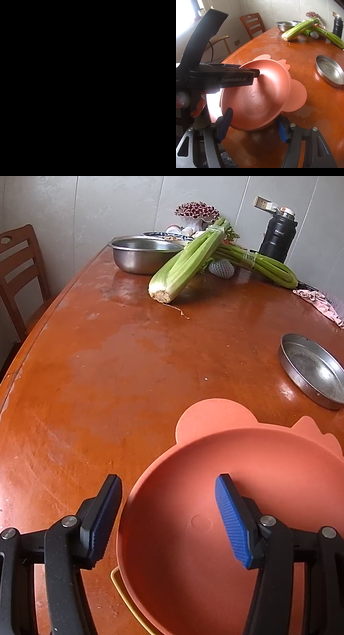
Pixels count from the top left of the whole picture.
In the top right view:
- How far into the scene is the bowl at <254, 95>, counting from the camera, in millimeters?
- Approx. 146 mm
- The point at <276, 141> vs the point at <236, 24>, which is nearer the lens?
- The point at <276, 141>
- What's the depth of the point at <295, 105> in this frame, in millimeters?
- Approx. 91 mm
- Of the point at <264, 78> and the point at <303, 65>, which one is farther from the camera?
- The point at <303, 65>
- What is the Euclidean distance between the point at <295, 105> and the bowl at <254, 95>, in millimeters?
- Approx. 79 mm
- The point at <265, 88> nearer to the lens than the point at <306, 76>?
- Yes
